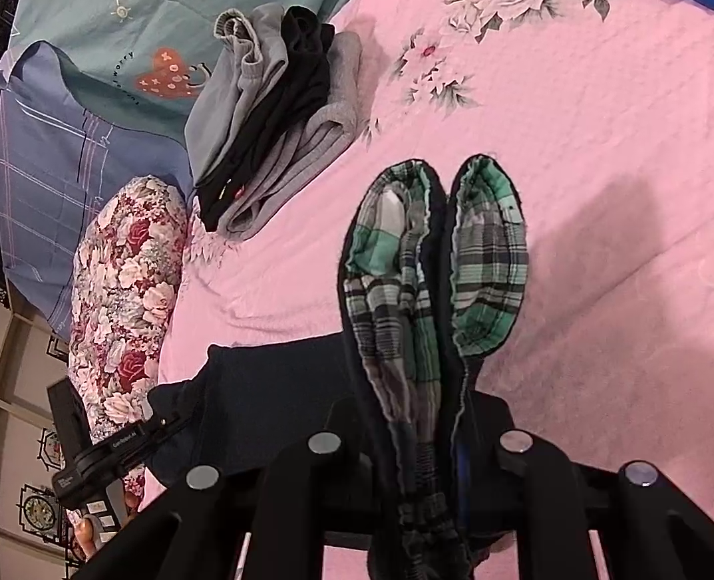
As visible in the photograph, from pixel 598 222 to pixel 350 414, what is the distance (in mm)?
158

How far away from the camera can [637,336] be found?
14.0 centimetres

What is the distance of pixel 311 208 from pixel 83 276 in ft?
2.756

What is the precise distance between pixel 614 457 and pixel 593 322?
62 mm

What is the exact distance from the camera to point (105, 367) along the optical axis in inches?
26.58

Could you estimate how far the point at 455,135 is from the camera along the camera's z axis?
0.959 ft

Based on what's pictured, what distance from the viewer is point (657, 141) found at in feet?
0.525

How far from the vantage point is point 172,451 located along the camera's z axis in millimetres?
462

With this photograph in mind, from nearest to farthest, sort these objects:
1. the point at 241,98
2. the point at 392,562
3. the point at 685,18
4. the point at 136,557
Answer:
1. the point at 136,557
2. the point at 392,562
3. the point at 685,18
4. the point at 241,98

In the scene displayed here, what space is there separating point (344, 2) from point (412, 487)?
657 millimetres

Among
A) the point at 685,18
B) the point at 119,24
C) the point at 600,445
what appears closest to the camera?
the point at 600,445

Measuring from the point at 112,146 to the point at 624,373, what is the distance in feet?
3.337

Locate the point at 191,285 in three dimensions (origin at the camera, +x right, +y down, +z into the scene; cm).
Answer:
(-30.3, -0.5, 70.8)

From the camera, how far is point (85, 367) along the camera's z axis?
0.757 meters

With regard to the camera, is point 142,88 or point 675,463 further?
point 142,88

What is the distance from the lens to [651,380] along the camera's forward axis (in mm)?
128

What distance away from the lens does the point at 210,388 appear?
44.7cm

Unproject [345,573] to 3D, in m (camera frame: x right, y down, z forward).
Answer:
(-0.014, 0.165, 0.199)

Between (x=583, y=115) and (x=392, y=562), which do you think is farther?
(x=583, y=115)

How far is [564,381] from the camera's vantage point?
0.160 m

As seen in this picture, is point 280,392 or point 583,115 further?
point 280,392

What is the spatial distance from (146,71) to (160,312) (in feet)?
1.547

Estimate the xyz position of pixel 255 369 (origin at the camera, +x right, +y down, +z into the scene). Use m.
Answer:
(-0.098, 0.076, 0.379)
